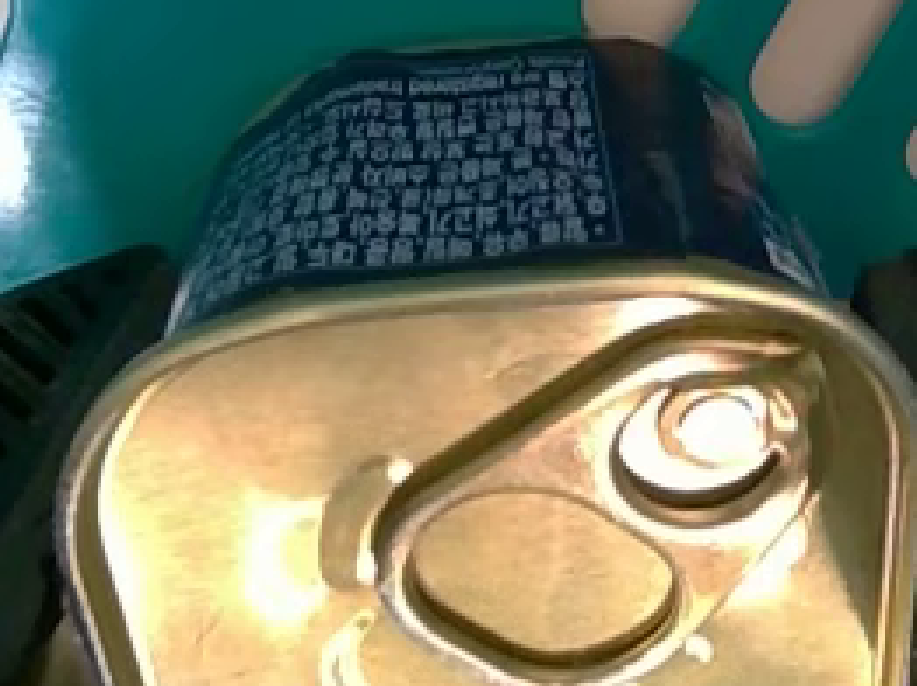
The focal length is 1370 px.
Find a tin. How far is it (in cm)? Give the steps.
Position in the image: (495, 554)
Endpoints: (68, 533), (915, 533)
Span in the image = 915 − 68 = 847 px
Real span ≈ 5.6 cm
Depth = focal length × real span / span in the image = 1370 × 5.6 / 847 = 9.1 cm
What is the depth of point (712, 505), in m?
0.09
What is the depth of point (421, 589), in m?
0.09
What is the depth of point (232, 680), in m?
0.09
